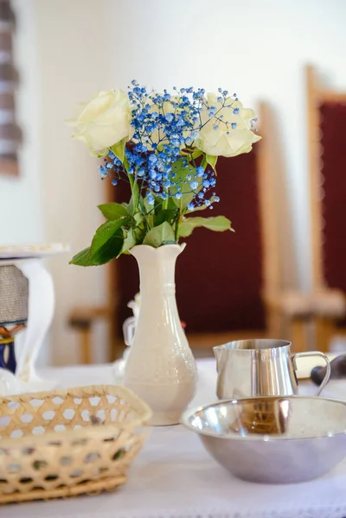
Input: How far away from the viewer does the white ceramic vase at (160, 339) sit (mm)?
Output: ~1166 mm
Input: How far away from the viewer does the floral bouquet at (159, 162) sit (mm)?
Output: ~1121 mm
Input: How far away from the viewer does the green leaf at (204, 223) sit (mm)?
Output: ~1187 mm
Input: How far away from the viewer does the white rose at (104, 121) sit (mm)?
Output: ~1095 mm
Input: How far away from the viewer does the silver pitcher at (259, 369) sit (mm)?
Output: ~1122 mm
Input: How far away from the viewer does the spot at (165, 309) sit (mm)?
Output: ~1180 mm
